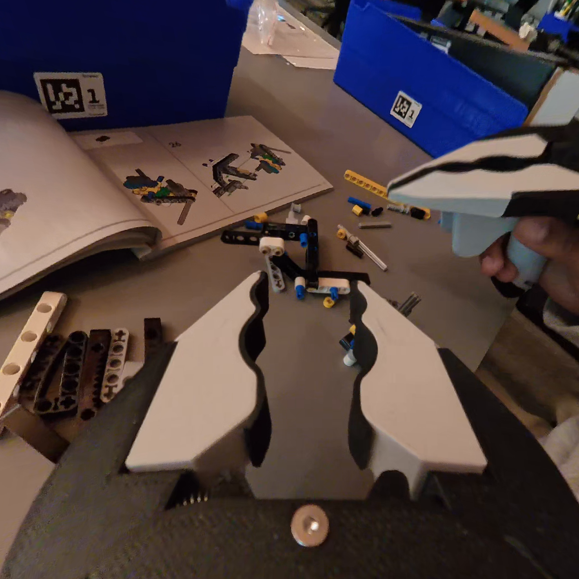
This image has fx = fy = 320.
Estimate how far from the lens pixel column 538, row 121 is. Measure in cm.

38.8 cm

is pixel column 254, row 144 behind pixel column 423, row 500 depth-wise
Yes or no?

Yes

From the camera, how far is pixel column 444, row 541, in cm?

4.4 cm

